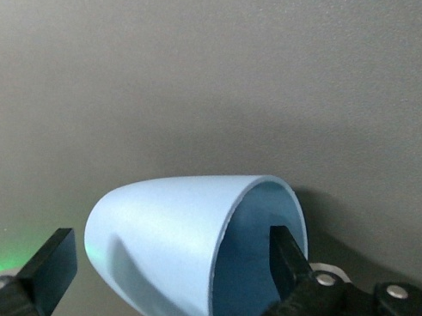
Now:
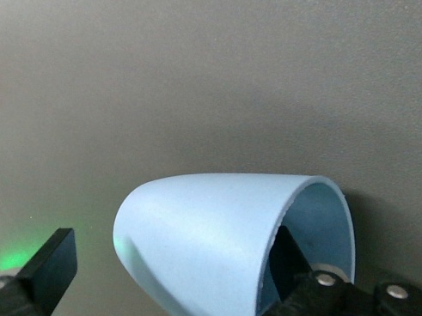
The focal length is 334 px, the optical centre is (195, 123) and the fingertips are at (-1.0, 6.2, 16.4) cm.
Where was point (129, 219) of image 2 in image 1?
[98, 224]
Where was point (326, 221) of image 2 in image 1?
[280, 218]
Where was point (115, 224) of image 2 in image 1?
[86, 230]
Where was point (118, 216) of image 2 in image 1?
[88, 222]
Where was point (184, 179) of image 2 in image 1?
[148, 183]
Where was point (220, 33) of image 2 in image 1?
[181, 45]
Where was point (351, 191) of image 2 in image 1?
[302, 188]
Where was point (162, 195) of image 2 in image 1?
[129, 199]
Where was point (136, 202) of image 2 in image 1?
[105, 207]
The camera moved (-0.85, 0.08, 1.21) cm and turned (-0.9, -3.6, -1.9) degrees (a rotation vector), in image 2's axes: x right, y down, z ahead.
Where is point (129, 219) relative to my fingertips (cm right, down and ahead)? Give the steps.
Same point in image 1: (98, 224)
Lens distortion: small, but the point shifts too little to triangulate reliably
Depth ≈ 16.0 cm
Right of the camera = (x - centre x) * depth / focal length = (129 - 195) * 16.0 / 334 = -3.2 cm
Down from the camera = (y - centre y) * depth / focal length = (219 - 123) * 16.0 / 334 = 4.6 cm
Offset = (right, down, depth) - fingertips = (-3.2, 4.6, 16.0) - (-1.0, 6.2, 16.4) = (-2.2, -1.6, -0.4) cm
Would closing now pinch that exact spot? maybe
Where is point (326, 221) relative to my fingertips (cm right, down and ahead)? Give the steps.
Same point in image 1: (280, 218)
Lens distortion: small
Corrected for the turn = (280, 218) rotated by (0.9, 3.6, 1.9) degrees = (299, 217)
Disparity in x = 299 - 326 = -27 px
Pixels from centre = 299 - 195 = 104 px
Depth = (focal length * move right - pixels from centre * move ahead) / disparity = (334 * (-0.85) - 104 * 1.21) / (-27) = (-283.9 - 125.84) / (-27) = -409.74 / (-27) = 15.2 cm
Right of the camera = (x - centre x) * depth / focal length = (326 - 195) * 15.2 / 334 = 6.0 cm
Down from the camera = (y - centre y) * depth / focal length = (221 - 123) * 15.2 / 334 = 4.5 cm
Offset = (right, down, depth) - fingertips = (6.0, 4.5, 15.2) - (-1.0, 6.2, 16.4) = (7.0, -1.7, -1.2) cm
Would closing now pinch that exact spot? no
